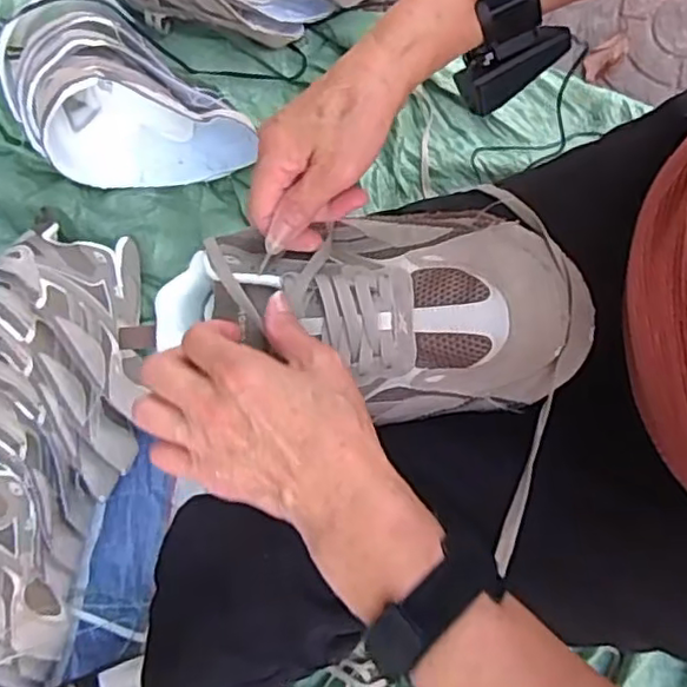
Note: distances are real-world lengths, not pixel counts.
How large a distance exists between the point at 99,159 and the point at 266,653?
1.850 feet

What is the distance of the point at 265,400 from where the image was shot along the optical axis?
13.89 inches

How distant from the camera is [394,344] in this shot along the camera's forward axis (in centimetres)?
41.9

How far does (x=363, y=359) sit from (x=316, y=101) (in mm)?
150

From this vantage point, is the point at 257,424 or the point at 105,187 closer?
the point at 257,424

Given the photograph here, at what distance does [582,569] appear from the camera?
0.408 m

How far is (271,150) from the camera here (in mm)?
386

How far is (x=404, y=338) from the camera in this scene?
41.7 cm

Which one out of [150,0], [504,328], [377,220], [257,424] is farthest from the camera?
[150,0]

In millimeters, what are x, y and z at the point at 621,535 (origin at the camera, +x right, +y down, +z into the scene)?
(158, 107, 414)

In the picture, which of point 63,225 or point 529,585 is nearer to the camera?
point 529,585

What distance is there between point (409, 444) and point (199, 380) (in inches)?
5.97

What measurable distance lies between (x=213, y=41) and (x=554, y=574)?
730 mm

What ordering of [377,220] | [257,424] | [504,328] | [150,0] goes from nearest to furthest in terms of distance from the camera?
[257,424], [504,328], [377,220], [150,0]

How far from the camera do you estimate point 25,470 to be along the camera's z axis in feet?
2.321

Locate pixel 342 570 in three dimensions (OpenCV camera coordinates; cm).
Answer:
(0.0, 10.0, 33.8)

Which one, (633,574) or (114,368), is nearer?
(633,574)

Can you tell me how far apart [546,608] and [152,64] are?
2.080 ft

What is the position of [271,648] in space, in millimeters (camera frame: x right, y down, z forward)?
(-47, 200, 511)

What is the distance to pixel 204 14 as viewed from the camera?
79.3cm

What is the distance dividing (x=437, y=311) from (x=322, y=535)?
13.9 cm

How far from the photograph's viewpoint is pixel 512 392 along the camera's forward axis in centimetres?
44.1

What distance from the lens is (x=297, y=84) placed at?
834 mm
